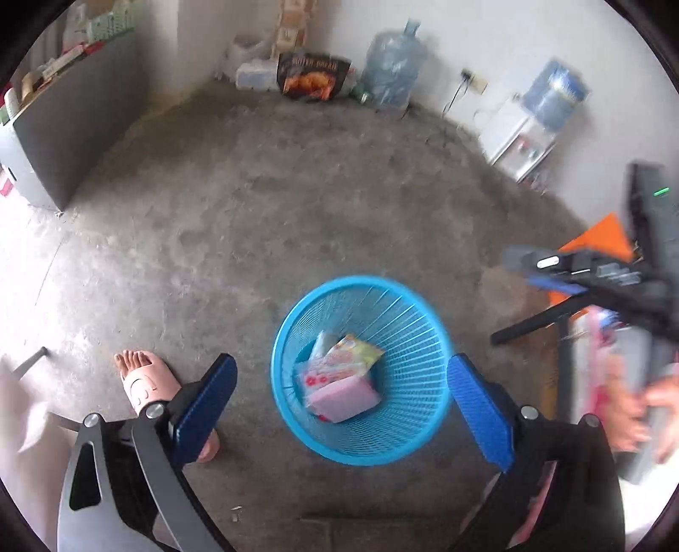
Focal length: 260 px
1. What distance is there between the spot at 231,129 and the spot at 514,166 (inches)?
51
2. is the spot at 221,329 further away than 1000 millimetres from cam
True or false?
false
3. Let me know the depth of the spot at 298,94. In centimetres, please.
81
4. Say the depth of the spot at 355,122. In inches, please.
34
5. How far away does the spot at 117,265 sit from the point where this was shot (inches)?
18
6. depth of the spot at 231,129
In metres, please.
0.69
